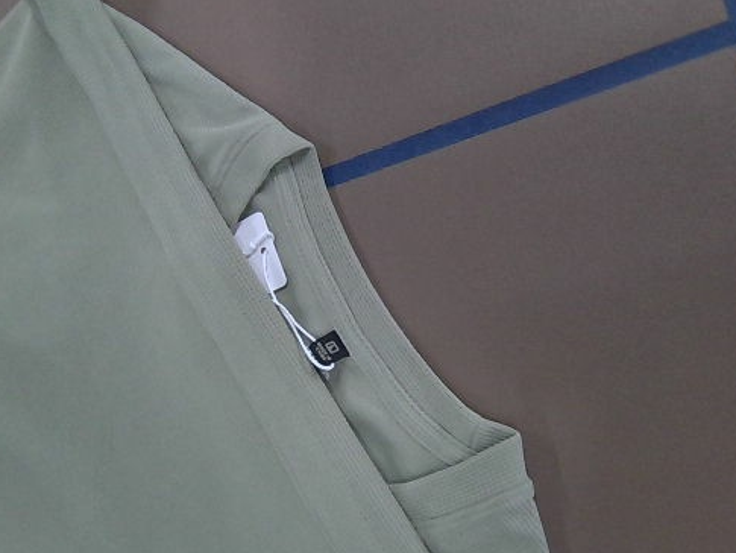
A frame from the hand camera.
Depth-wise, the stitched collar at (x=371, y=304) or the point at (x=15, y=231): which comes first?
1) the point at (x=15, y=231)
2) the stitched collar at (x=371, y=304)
2
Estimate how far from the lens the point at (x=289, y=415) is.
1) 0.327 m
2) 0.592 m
1
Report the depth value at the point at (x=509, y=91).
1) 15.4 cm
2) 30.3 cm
2
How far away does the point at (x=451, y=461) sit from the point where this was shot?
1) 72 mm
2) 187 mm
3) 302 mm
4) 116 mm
3
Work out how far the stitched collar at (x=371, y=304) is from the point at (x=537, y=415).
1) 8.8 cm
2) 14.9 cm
1
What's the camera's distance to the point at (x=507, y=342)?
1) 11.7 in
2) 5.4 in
1
